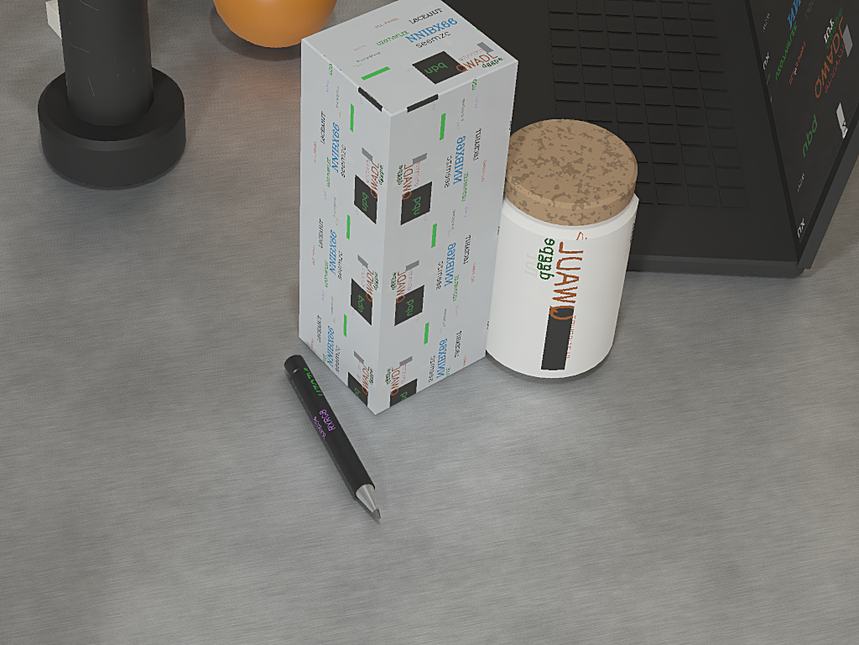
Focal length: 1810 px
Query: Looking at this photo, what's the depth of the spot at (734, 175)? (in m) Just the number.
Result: 1.096
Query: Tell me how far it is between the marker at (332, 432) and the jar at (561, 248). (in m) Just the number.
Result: 0.152
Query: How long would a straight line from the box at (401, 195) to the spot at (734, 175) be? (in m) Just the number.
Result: 0.312
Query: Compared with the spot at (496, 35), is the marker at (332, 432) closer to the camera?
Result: yes
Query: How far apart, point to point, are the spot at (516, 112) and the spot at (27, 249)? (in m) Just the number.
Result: 0.312
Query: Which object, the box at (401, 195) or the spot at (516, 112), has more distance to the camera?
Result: spot at (516, 112)
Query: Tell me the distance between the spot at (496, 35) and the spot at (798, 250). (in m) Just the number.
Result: 0.263
